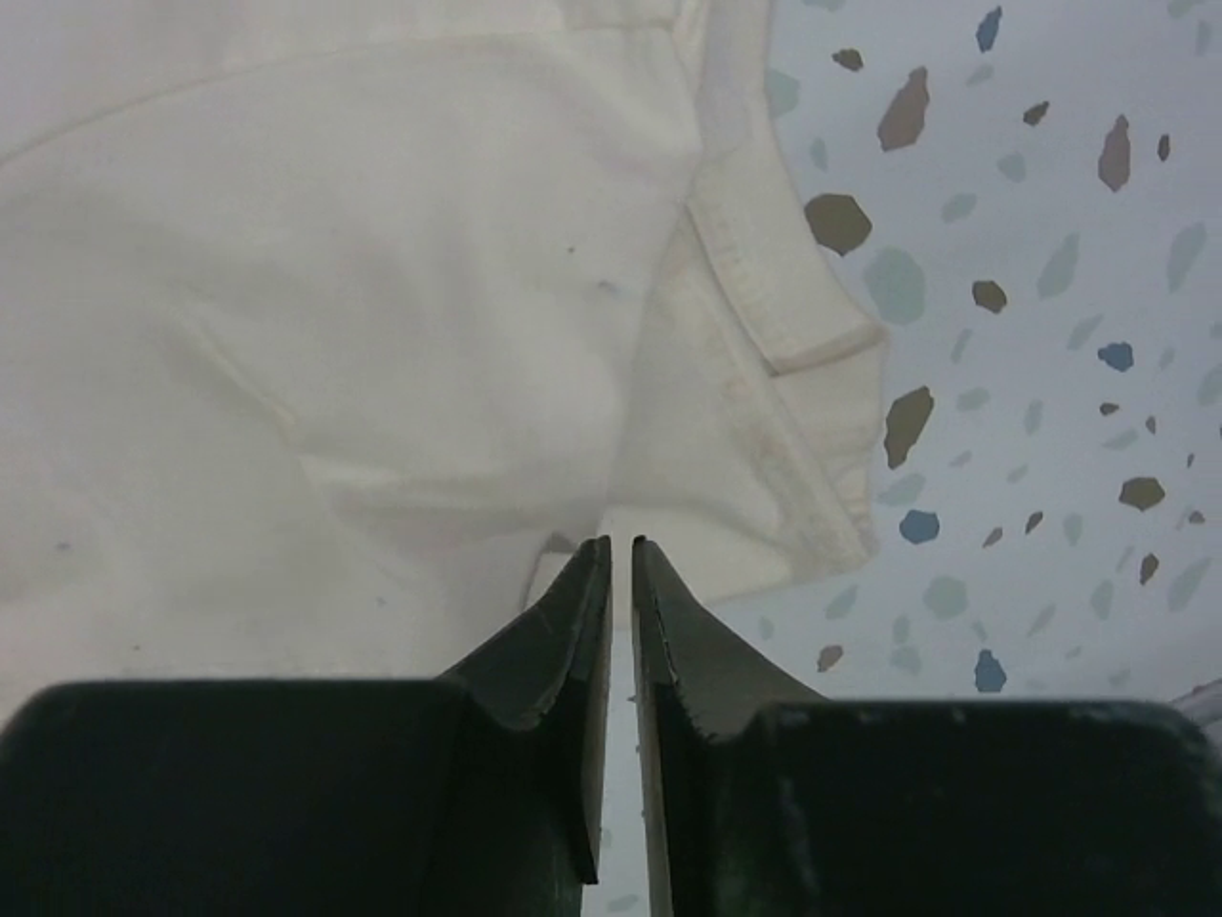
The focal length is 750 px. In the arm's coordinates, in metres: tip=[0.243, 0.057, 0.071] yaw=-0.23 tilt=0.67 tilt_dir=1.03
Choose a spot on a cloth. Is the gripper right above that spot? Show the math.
Cloth: pixel (333, 258)
Spot straight below the gripper: (582, 502)
Gap right in the image ≈ -0.054 m
Gap up in the image ≈ 0.059 m
Image right, in the arm's axes = (cos(yaw), sin(yaw)) = (cos(-0.23), sin(-0.23)) = (0.974, -0.228)
Image up, in the arm's axes = (-sin(yaw), cos(yaw)) = (0.228, 0.974)
Move = gap right × image right + gap up × image up = -0.054 × (0.974, -0.228) + 0.059 × (0.228, 0.974) = (-0.039, 0.070) m
Goal = tip + move = (0.243, 0.057) + (-0.039, 0.070) = (0.204, 0.127) m
Length of the move = √((-0.039)² + 0.070²) = 0.080 m
Lined up (within 0.02 m)? 0.080 ≥ 0.02, so no
